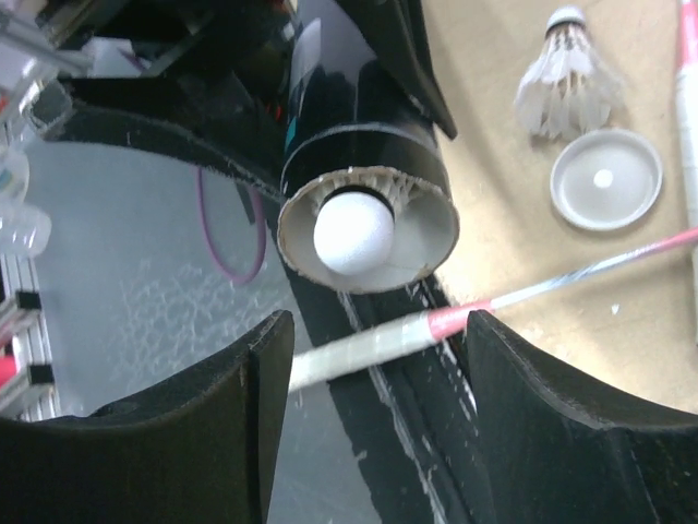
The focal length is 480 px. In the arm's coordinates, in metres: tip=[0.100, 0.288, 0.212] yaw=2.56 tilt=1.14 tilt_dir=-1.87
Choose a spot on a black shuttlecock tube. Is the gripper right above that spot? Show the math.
Black shuttlecock tube: at (361, 141)
Where the gripper would land: (535, 333)
Error right in the image ≈ -0.005 m
Error up in the image ≈ 0.059 m
Image right, in the arm's axes = (cos(yaw), sin(yaw)) = (cos(2.56), sin(2.56)) = (-0.836, 0.549)
Image up, in the arm's axes = (-sin(yaw), cos(yaw)) = (-0.549, -0.836)
Move = error right * image right + error up * image up = -0.005 * (-0.836, 0.549) + 0.059 * (-0.549, -0.836) = (-0.028, -0.052) m
New position = tip + move = (0.100, 0.288) + (-0.028, -0.052) = (0.072, 0.236) m
Distance to move = sqrt((-0.028)^2 + (-0.052)^2) = 0.059 m
Lined up (within 0.02 m)? 0.059 >= 0.02, so no
